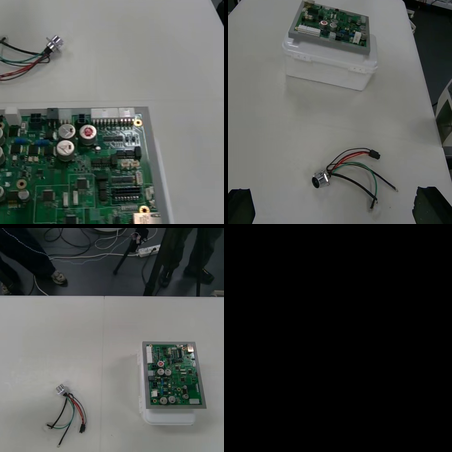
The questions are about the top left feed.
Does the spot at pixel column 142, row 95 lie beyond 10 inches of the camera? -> yes
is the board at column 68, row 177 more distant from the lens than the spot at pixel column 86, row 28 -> no
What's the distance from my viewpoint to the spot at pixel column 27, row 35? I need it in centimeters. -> 61.5 centimeters
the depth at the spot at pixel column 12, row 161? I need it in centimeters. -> 28.9 centimeters
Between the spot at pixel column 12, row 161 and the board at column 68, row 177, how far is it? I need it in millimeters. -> 60 millimeters
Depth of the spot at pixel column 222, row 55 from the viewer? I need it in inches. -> 24.7 inches
